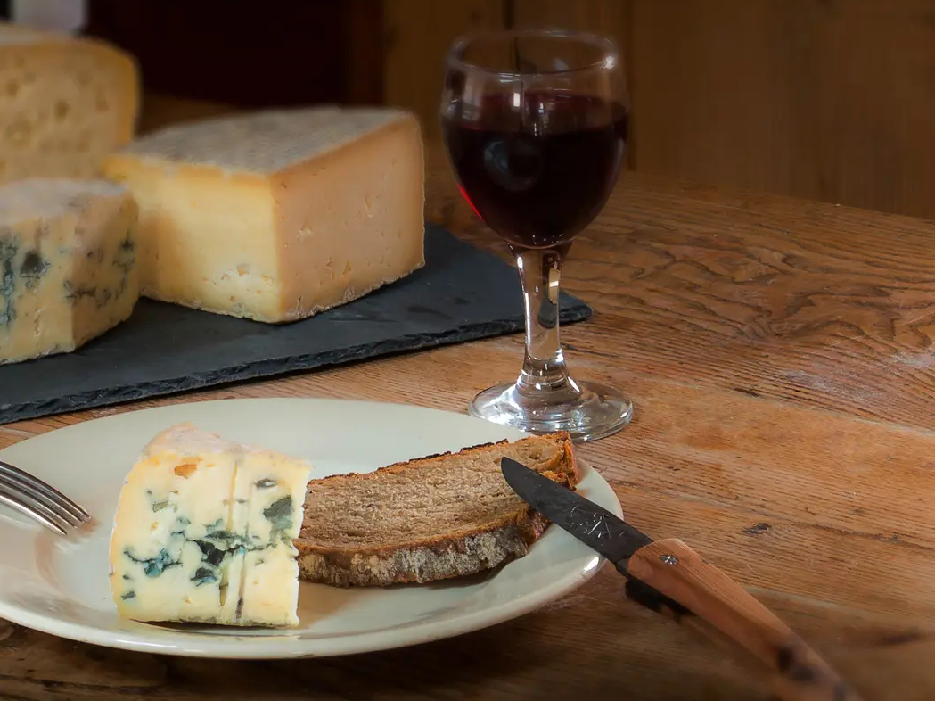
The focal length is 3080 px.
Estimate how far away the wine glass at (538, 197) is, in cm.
111.1
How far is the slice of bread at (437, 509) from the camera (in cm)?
100.8
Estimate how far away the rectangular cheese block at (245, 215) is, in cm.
128.7
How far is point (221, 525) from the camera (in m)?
0.970
